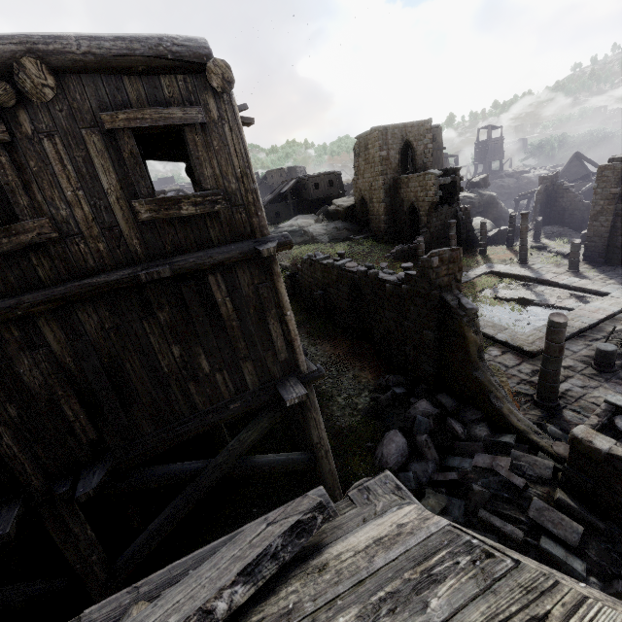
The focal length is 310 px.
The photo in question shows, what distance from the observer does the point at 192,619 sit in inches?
59.3

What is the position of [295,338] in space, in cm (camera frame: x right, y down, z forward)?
(-30, 55, 621)

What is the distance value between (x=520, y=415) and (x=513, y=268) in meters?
17.4

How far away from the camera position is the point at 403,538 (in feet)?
5.89

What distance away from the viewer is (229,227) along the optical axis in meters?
5.21

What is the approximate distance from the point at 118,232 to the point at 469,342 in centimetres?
931

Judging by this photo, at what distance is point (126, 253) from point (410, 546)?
16.2 ft

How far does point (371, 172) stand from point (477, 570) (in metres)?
33.5

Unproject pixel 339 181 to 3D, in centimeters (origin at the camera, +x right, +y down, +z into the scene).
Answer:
(435, -1970, 4722)

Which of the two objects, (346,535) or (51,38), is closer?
(346,535)

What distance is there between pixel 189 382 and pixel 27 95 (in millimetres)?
4443

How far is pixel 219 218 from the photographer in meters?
5.10

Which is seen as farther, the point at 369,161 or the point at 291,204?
the point at 291,204

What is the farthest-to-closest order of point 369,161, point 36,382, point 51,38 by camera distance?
point 369,161 > point 36,382 > point 51,38

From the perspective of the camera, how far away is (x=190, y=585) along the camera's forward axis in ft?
5.80

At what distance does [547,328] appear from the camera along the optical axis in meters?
9.99

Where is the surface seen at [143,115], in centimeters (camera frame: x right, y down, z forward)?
(-229, -268, 425)

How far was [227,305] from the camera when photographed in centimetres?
541

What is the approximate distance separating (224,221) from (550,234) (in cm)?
3593

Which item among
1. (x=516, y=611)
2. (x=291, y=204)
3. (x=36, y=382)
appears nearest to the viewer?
(x=516, y=611)

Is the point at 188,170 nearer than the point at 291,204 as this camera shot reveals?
Yes

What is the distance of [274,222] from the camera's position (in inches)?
1845

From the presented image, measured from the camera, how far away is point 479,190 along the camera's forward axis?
128 feet
